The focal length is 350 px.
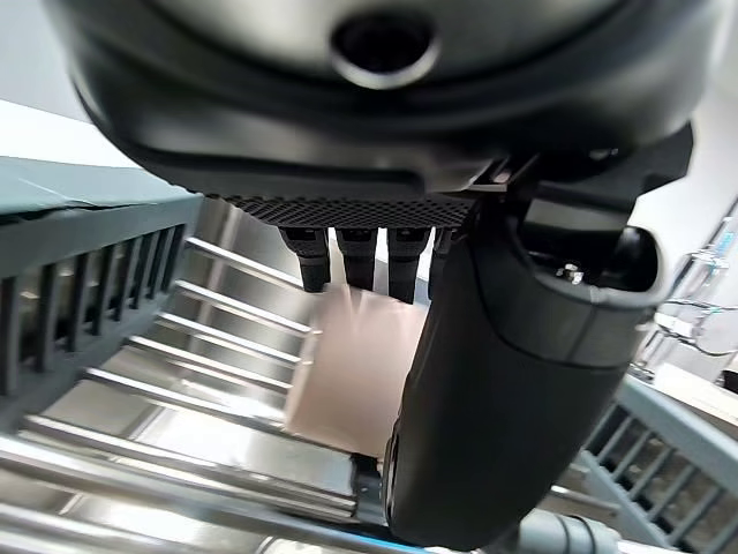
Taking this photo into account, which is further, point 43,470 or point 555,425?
point 43,470

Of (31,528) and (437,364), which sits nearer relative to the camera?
(437,364)

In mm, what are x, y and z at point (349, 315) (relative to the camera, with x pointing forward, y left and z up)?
(161, 17, -11)

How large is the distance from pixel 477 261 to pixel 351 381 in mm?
107

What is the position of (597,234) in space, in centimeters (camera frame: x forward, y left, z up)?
(6.5, -3.9, 1.0)

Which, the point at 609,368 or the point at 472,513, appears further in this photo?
the point at 472,513

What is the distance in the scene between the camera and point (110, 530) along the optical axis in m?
0.124

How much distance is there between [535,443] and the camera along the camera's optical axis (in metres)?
0.080

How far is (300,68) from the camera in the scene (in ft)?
0.161

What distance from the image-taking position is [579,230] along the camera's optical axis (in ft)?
0.212

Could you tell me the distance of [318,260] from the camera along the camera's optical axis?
143mm

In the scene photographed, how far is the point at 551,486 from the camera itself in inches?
3.46

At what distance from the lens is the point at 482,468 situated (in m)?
0.088

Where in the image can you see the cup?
[352,376]

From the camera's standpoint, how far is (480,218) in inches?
2.84

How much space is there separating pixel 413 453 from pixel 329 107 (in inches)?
3.38

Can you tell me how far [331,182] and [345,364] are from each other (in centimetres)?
10.6
